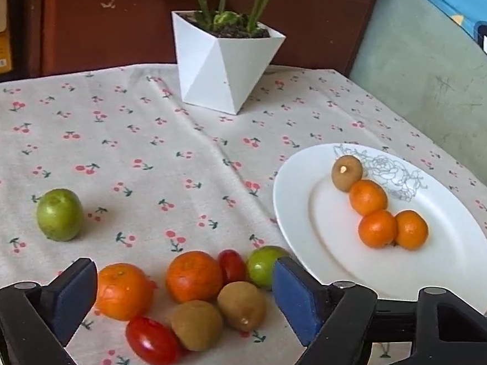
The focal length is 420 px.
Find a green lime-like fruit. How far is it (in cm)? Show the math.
Location: (60, 214)
Edges: (59, 188), (59, 241)
Span in the image = 241 − 188 = 53 px
Actual span ≈ 3.1 cm
Distance = focal length × actual span / span in the image = 420 × 3.1 / 53 = 24.6 cm
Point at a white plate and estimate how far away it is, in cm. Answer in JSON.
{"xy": [317, 219], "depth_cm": 29.6}
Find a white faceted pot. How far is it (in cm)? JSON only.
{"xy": [221, 71], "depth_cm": 37.5}
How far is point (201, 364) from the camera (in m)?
0.197
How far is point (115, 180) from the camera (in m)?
0.299
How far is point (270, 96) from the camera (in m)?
0.466
